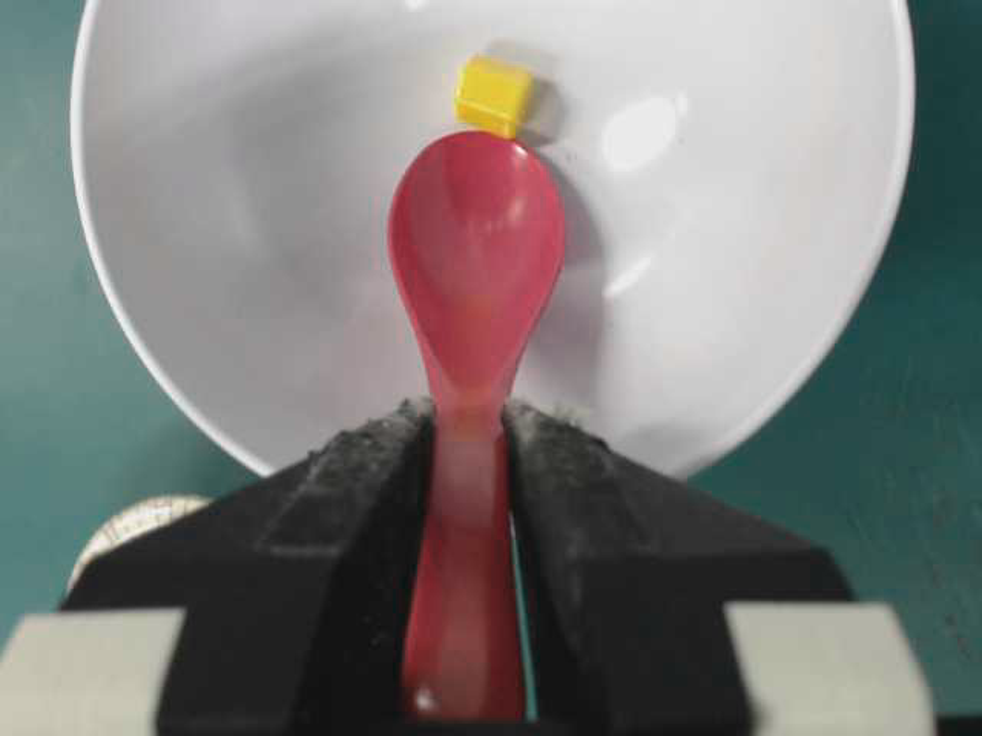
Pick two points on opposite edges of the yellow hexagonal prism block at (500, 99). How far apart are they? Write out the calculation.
Actual span ≈ 1.7 cm
Edge pixels: (455, 83), (529, 109)
Apparent span = √((529 − 455)² + (109 − 83)²) = 78 px
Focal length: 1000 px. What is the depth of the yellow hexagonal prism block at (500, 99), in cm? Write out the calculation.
Depth = focal length × actual span ÷ apparent span = 1000 × 1.7 ÷ 78 = 21.8 cm
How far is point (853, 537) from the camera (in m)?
0.236
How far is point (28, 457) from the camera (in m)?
0.266
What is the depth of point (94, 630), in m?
0.074
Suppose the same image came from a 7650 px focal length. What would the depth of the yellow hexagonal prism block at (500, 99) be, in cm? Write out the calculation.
Depth = focal length × actual span ÷ apparent span = 7650 × 1.7 ÷ 78 = 166.7 cm
